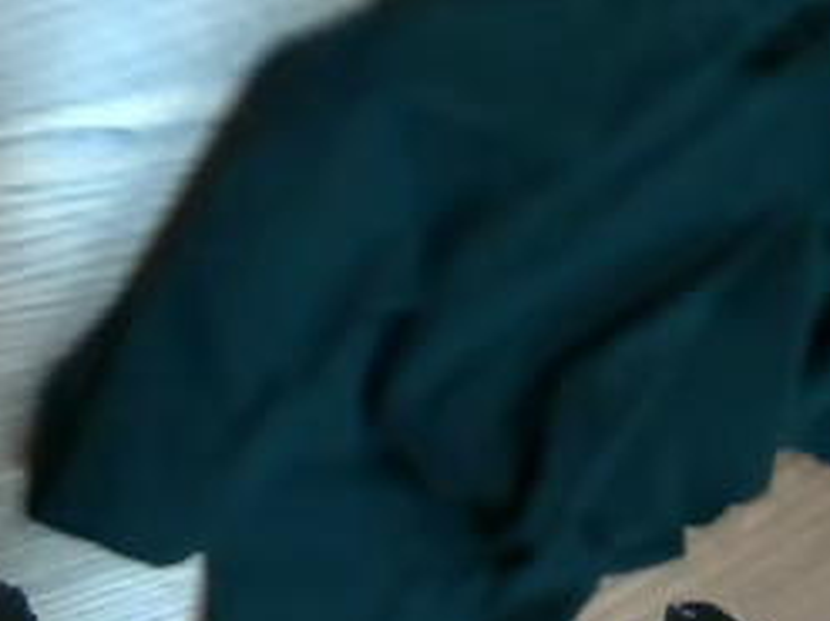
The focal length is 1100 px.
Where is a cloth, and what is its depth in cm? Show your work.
Location: (542, 273)
Edge pixels: (265, 61), (768, 475)
Apparent size = sqrt((768 - 265)^2 + (475 - 61)^2) = 651 px
Physical size: about 21.6 cm
Depth = focal length * physical size / apparent size = 1100 * 21.6 / 651 = 36.5 cm
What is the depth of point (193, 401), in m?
0.319
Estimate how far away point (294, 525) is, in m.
0.347
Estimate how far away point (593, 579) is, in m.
0.377
